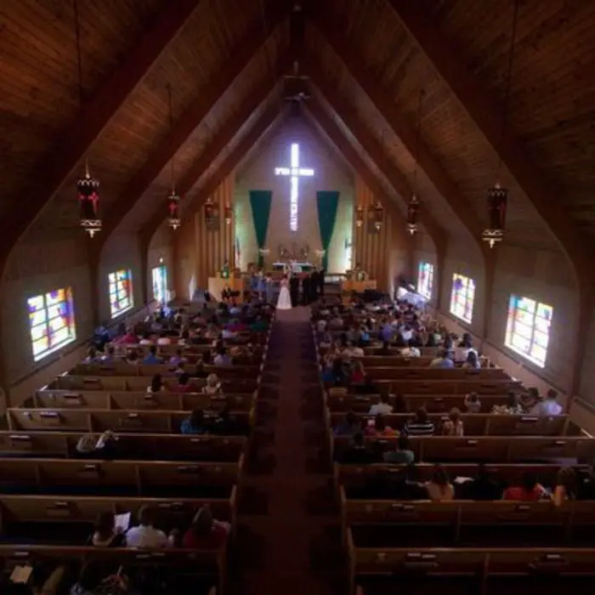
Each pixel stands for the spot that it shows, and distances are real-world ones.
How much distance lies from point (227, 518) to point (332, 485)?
2.06m

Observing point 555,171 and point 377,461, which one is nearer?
point 377,461

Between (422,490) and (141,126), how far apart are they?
936 centimetres

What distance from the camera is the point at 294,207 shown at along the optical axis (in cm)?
2542

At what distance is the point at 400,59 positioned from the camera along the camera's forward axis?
10016 millimetres

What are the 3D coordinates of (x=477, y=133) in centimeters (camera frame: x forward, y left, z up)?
(978, -357, 325)

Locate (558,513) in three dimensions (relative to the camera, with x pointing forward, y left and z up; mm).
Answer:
(5852, -3101, -2567)

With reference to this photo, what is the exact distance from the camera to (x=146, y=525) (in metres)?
5.06

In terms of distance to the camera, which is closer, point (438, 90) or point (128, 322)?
point (438, 90)

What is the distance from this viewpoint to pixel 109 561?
4762 millimetres

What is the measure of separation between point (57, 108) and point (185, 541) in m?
6.74

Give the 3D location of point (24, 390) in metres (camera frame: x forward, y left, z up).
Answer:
(10.09, 5.59, -1.91)

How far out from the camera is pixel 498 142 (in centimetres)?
847

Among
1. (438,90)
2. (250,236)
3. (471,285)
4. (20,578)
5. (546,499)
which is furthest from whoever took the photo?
(250,236)

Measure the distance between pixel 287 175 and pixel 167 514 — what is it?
69.3 ft

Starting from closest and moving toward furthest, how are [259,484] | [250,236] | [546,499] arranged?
[546,499] < [259,484] < [250,236]

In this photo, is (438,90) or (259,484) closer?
(259,484)

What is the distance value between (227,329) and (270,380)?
8.15ft

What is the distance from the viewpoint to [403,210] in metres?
20.1

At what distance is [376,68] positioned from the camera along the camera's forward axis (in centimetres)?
1118

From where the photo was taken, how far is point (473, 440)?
24.2 ft

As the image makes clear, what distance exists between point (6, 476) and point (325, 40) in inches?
408

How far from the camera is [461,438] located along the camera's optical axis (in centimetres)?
735
